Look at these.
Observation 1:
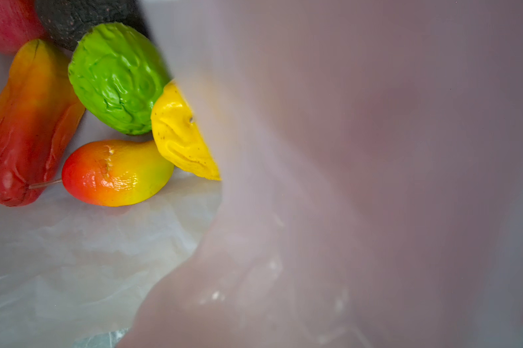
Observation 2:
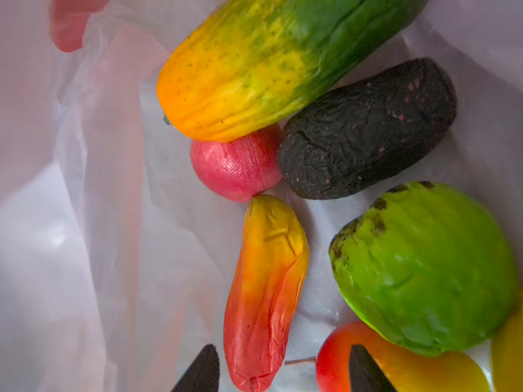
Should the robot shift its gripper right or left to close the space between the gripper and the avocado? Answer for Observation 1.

left

